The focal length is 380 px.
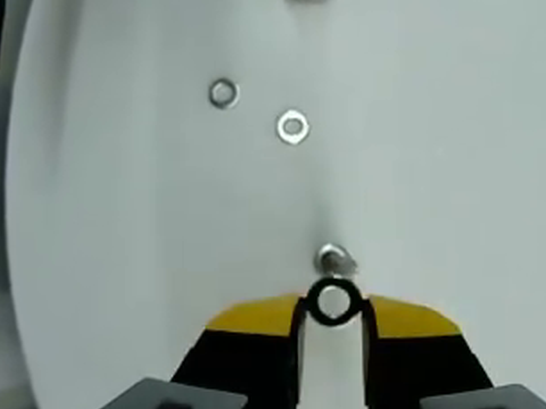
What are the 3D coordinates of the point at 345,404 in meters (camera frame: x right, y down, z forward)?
(0.038, 0.120, 0.198)

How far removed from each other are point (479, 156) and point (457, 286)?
0.271ft

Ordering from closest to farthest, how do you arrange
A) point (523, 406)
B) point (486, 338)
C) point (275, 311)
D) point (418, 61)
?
point (523, 406) < point (275, 311) < point (486, 338) < point (418, 61)

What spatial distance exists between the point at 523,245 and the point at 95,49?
1.038 ft

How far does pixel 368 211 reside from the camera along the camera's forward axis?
0.689 ft

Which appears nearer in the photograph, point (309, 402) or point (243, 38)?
point (309, 402)

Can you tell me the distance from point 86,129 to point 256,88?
0.12 m

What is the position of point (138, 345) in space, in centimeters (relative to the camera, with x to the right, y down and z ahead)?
(-8.1, 8.7, 20.7)

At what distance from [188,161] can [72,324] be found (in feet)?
0.43

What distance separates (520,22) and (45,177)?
1.191 feet

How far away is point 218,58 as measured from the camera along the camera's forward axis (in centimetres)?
22.3

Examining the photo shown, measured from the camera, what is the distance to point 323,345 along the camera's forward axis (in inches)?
7.98

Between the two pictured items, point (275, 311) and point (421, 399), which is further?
point (275, 311)

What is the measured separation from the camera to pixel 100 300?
21.0 cm

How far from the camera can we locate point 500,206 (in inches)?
8.14

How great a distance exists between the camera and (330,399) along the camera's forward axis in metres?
0.20

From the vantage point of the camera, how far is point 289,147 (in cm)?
21.6

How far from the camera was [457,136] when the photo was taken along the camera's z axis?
0.696 ft

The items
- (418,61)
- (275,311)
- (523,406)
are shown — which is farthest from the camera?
(418,61)

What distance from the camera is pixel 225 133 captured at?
0.22 metres

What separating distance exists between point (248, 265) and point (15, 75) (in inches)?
8.97

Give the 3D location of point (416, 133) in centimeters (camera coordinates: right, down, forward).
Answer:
(8.7, -4.2, 21.4)
